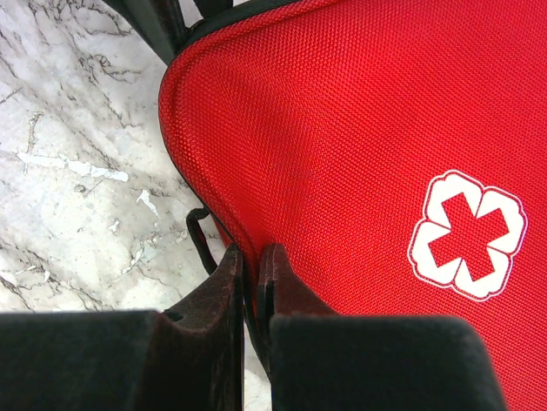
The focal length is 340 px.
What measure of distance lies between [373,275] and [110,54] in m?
0.199

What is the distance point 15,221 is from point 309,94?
191 millimetres

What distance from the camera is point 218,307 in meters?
0.079

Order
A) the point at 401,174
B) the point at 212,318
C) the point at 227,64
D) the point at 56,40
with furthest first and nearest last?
the point at 56,40 > the point at 401,174 > the point at 227,64 > the point at 212,318

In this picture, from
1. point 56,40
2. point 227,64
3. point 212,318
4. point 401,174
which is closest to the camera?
point 212,318

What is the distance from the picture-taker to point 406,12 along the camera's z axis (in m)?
0.144

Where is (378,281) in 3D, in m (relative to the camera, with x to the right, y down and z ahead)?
(0.049, 0.036, 0.160)

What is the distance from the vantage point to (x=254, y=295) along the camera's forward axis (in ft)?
0.371

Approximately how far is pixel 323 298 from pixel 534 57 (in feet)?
0.506

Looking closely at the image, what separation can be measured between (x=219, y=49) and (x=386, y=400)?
0.421 feet

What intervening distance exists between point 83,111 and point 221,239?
0.116m

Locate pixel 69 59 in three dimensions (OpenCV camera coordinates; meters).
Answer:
(-0.123, -0.087, 0.203)

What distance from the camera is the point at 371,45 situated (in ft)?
0.466

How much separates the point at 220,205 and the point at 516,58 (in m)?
0.156

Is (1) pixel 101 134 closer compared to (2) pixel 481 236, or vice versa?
(2) pixel 481 236

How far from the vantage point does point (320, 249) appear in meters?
0.152

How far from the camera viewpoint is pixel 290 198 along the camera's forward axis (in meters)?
0.146

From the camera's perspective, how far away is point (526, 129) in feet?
0.548

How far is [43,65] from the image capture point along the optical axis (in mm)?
201

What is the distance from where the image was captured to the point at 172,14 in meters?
0.121

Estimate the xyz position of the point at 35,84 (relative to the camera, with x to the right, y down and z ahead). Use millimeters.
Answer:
(-141, -72, 201)

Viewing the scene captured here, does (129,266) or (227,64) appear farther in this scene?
(129,266)

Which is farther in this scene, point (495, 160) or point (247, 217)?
point (495, 160)
